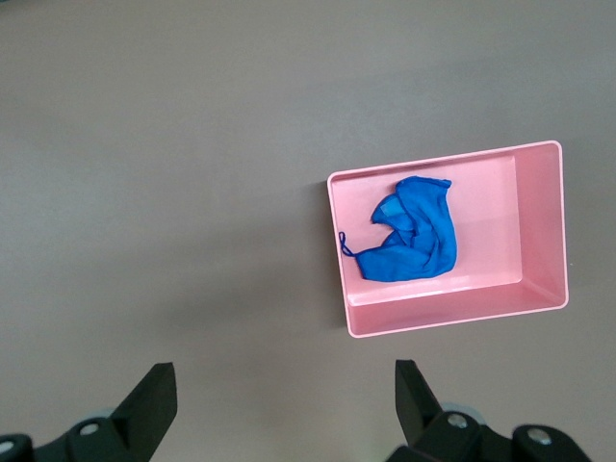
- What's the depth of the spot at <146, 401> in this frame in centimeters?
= 12.3
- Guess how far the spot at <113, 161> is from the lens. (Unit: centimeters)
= 60.6
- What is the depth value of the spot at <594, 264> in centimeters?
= 62.9
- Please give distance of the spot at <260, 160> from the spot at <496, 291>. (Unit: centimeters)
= 45.0
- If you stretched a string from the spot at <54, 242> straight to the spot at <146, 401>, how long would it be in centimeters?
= 63.5
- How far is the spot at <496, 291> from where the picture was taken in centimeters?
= 62.4
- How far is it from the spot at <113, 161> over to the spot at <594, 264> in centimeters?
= 82.6
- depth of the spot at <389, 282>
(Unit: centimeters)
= 63.9
